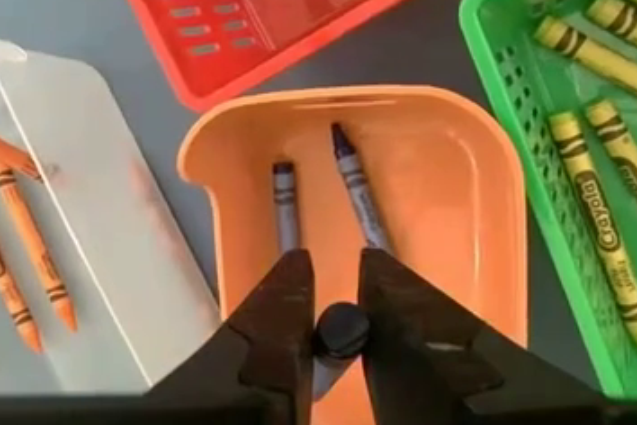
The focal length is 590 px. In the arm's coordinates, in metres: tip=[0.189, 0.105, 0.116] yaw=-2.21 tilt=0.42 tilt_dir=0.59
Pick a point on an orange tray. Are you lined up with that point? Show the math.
Orange tray: pixel (466, 220)
Spot straight below the gripper: (433, 166)
Error right in the picture: about 0.013 m
Error up in the picture: about -0.019 m
Picture right, in the arm's axes = (cos(yaw), sin(yaw)) = (cos(-2.21), sin(-2.21)) = (-0.597, -0.803)
Picture up, in the arm's axes = (-sin(yaw), cos(yaw)) = (0.803, -0.597)
Move = error right * picture right + error up * picture up = 0.013 * (-0.597, -0.803) + (-0.019) * (0.803, -0.597) = (-0.023, 0.001) m
New position = tip + move = (0.189, 0.105) + (-0.023, 0.001) = (0.166, 0.106) m
Distance to move = sqrt((-0.023)^2 + 0.001^2) = 0.023 m
Lined up (within 0.02 m)? 0.023 >= 0.02, so no
